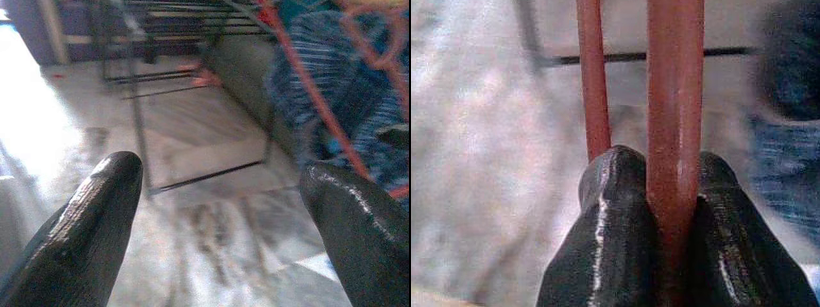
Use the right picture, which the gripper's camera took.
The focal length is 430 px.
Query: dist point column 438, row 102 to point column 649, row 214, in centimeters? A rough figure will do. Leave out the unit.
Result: 89
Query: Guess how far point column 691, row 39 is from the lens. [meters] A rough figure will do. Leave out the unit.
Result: 0.06
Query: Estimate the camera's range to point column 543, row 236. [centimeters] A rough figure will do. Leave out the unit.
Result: 79
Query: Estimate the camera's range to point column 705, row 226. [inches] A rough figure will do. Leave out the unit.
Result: 3
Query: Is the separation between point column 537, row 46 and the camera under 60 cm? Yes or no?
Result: No.
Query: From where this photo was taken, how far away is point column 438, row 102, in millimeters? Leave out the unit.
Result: 872
